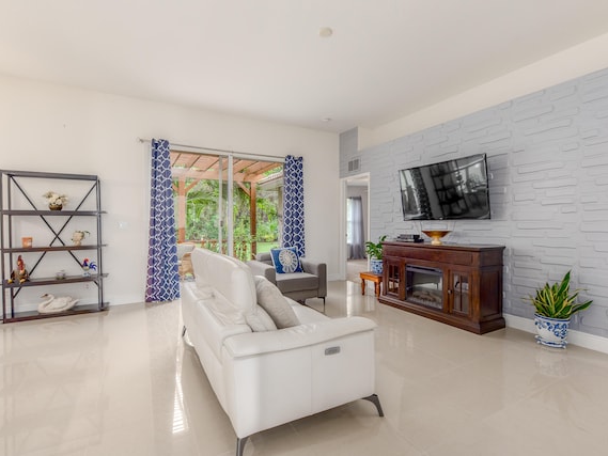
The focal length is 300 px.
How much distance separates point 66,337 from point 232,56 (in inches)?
137

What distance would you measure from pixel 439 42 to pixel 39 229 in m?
5.35

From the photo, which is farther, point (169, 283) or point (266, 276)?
point (169, 283)

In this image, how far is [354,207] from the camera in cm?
985

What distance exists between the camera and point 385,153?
5208 mm

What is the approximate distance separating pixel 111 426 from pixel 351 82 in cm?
419

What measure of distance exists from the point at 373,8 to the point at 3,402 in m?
4.05

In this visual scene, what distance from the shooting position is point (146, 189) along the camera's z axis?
4.61 m

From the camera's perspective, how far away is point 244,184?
5536 millimetres

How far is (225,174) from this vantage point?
5257 millimetres

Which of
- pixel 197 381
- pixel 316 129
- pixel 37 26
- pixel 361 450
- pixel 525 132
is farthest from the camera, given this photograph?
pixel 316 129

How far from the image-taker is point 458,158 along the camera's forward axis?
3.87 metres

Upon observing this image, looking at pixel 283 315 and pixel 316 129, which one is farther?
pixel 316 129

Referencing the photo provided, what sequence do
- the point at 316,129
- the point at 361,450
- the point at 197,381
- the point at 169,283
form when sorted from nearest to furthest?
the point at 361,450 < the point at 197,381 < the point at 169,283 < the point at 316,129

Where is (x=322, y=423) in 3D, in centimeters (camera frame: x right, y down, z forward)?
(10, 115, 179)

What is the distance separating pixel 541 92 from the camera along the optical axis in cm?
321

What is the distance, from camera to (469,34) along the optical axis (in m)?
2.98

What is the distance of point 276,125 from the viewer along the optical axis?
5668 millimetres

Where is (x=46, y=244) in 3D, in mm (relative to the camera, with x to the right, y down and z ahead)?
(-3459, 214, 4047)

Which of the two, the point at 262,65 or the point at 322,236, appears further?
the point at 322,236

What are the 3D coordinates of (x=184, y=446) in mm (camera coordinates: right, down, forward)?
(-638, 1164, 1609)

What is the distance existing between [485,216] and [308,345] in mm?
3017

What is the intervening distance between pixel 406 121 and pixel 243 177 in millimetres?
3027
